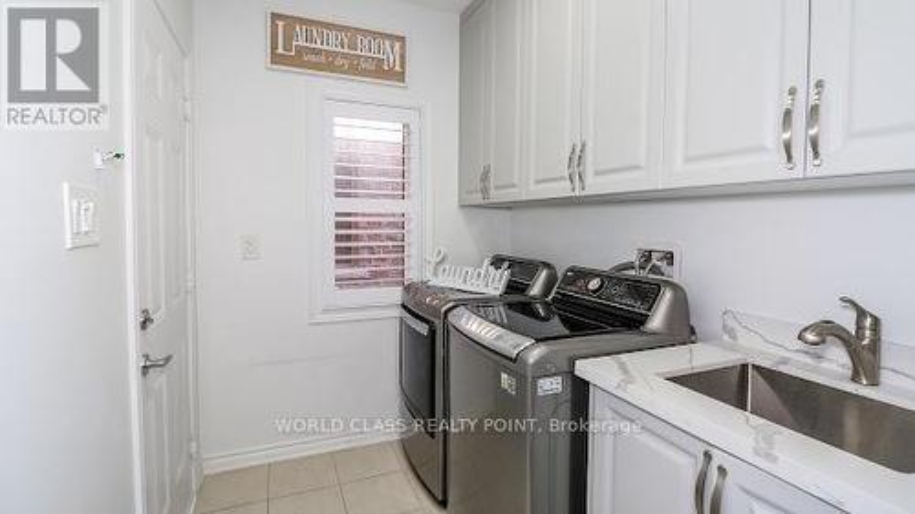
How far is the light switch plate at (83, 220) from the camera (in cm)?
95.4
